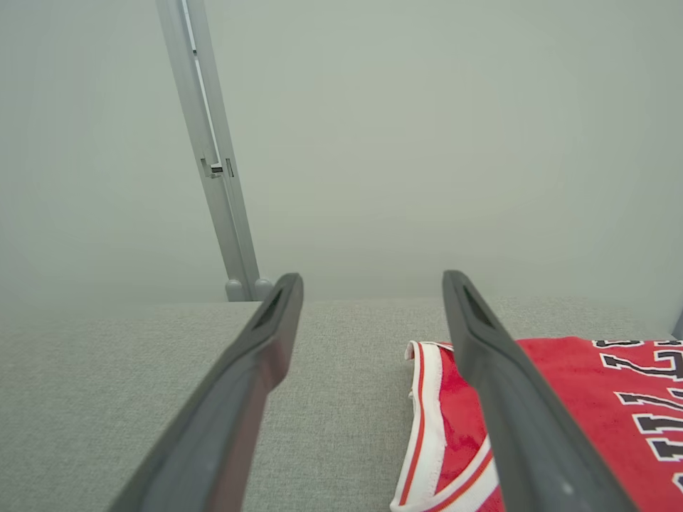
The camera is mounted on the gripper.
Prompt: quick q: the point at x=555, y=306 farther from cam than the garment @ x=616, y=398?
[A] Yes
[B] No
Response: [A]

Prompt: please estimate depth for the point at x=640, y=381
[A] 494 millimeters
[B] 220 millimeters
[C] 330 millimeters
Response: [B]

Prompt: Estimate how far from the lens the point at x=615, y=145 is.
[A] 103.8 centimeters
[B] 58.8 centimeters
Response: [B]

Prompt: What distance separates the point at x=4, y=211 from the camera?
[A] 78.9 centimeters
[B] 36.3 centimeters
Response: [A]

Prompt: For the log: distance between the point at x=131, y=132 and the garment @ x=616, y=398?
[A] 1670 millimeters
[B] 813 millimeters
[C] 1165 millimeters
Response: [B]

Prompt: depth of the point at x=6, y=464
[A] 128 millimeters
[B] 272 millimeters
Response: [B]

